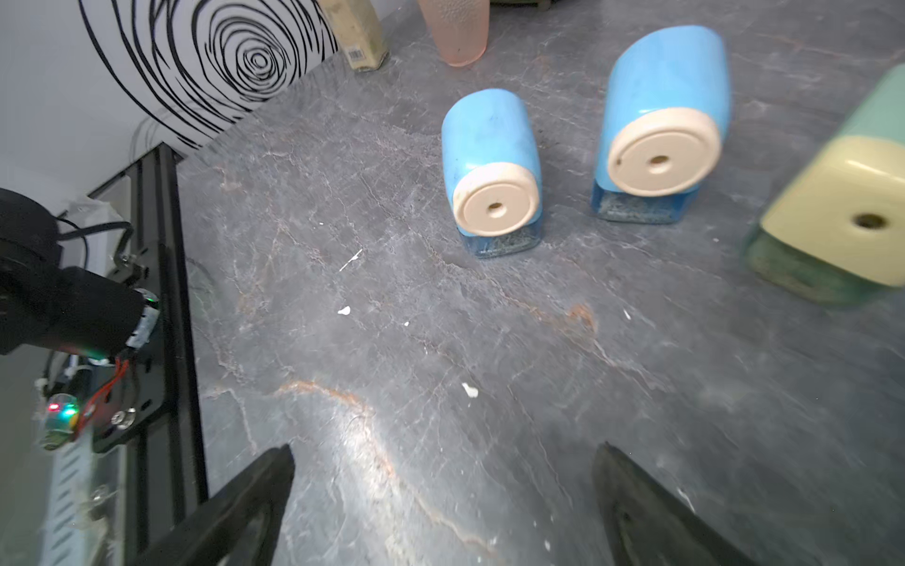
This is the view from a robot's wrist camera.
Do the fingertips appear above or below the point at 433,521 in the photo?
above
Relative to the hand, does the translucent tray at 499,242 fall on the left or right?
right
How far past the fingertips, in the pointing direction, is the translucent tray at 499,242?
5.4 in
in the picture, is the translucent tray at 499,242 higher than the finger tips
yes
